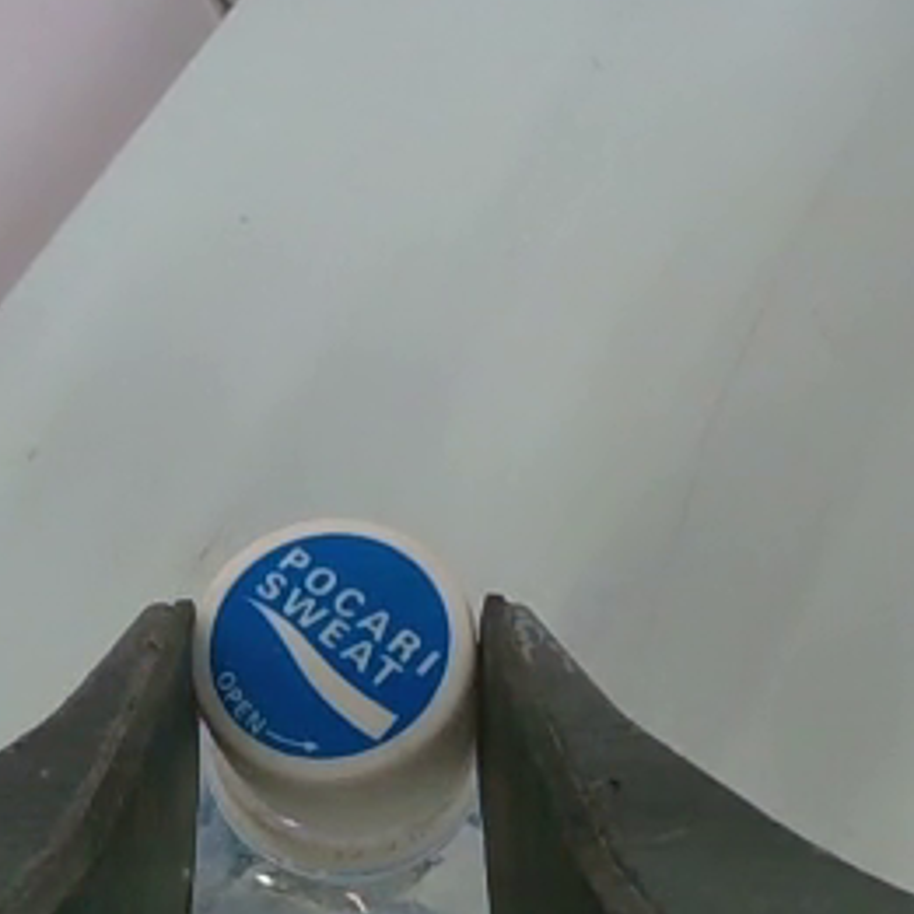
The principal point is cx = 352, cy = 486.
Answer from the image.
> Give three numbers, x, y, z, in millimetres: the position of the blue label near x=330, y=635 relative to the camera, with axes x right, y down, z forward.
-2, 15, 133
